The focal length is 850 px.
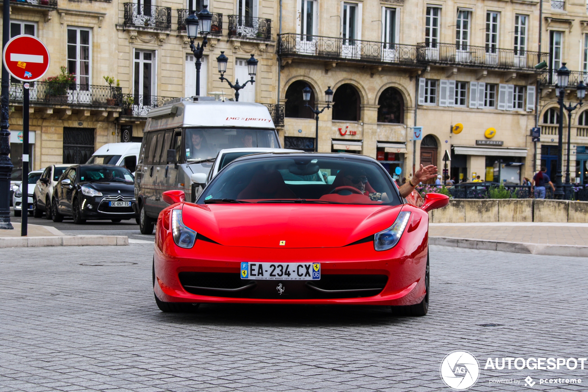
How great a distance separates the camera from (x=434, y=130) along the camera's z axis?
47.8 metres

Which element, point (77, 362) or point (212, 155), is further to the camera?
point (212, 155)

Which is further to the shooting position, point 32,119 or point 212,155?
point 32,119

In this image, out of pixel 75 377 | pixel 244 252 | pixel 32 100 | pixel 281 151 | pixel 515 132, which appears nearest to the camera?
pixel 75 377

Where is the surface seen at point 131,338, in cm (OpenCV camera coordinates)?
(-106, 92, 554)

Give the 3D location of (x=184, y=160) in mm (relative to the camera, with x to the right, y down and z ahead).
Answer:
(-2037, -657, 15805)

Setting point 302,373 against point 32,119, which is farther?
point 32,119

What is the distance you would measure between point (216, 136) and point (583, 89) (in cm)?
2302

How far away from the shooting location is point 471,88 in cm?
4888

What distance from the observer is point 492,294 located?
27.7 ft

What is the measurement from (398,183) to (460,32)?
1399cm

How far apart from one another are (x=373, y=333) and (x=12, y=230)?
10480mm

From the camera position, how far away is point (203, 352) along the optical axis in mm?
5023

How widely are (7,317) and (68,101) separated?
3280 cm

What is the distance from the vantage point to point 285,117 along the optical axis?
44.0 metres

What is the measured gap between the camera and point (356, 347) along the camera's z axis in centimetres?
523

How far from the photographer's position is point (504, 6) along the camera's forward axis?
164ft

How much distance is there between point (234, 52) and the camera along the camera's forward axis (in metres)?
42.7

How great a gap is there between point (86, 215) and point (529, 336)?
16439 millimetres

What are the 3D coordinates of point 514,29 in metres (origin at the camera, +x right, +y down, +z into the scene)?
(12.98, -9.80, 50.19)

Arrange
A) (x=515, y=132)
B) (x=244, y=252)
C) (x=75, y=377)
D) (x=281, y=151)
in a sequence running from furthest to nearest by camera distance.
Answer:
(x=515, y=132) > (x=281, y=151) > (x=244, y=252) > (x=75, y=377)

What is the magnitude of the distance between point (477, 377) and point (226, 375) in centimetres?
131

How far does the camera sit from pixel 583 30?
52.1m
